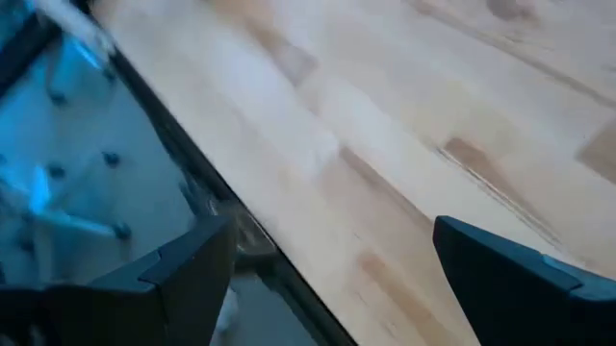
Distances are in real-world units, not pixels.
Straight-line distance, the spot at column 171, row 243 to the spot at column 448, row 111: 21.0 centimetres.
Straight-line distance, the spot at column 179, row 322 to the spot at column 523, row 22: 27.9 centimetres.
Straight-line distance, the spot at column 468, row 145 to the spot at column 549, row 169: 5.0 centimetres.
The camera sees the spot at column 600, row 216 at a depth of 18.3 centimetres.
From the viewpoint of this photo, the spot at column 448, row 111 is 22.9 centimetres away.
